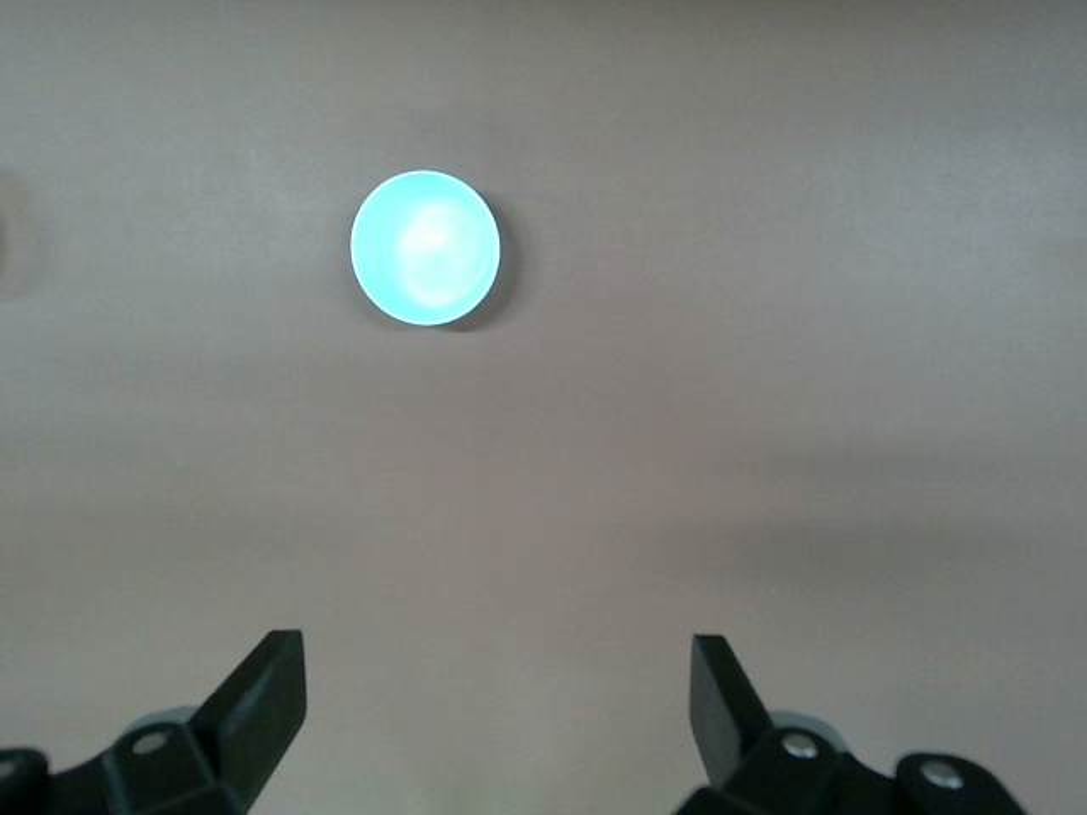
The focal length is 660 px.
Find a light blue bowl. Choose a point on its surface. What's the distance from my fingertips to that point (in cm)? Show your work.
Where the fingertips would meet: pixel (504, 649), depth ≈ 16.4 cm
Light blue bowl: pixel (425, 233), depth ≈ 55.1 cm
Forward = object depth - fingertip depth = 55.1 - 16.4 = 38.7 cm
Right of the fingertips ≈ -9.2 cm
Down from the fingertips ≈ -20.8 cm
Distance = √(forward² + right² + down²) = √(38.7² + (-9.2)² + (-20.8)²) = 44.9 cm
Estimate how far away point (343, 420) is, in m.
0.591
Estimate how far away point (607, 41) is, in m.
0.528
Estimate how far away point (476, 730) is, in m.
0.638
